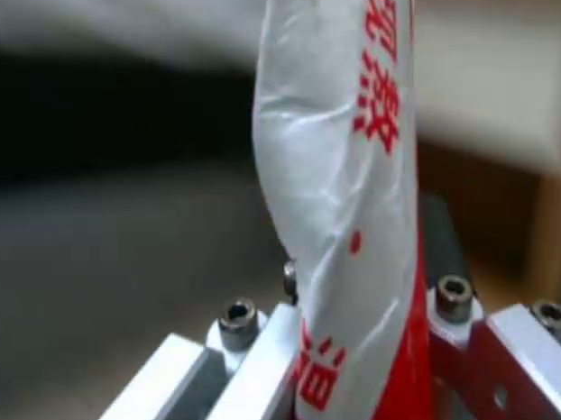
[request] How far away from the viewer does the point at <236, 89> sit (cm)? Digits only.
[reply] 72
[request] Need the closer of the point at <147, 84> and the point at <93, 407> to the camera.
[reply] point at <93, 407>
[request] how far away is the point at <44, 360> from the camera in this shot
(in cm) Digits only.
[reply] 50
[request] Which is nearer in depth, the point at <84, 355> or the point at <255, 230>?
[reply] point at <84, 355>
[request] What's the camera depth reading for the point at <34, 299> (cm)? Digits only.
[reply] 56
